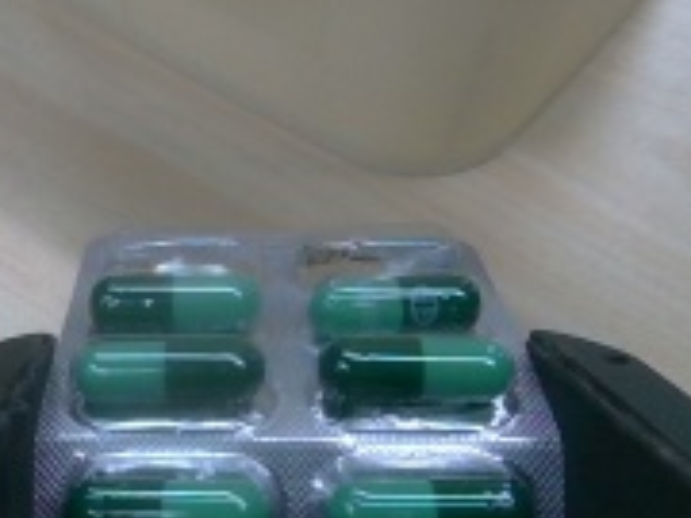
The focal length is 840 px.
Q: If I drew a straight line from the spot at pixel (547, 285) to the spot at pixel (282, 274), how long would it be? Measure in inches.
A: 3.1
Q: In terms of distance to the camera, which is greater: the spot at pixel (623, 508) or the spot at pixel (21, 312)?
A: spot at pixel (21, 312)
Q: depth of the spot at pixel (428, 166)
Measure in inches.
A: 6.9
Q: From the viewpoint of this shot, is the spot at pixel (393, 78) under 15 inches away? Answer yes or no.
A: Yes
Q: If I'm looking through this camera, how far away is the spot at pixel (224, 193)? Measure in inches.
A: 6.6
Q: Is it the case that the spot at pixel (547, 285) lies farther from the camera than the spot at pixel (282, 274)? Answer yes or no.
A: Yes
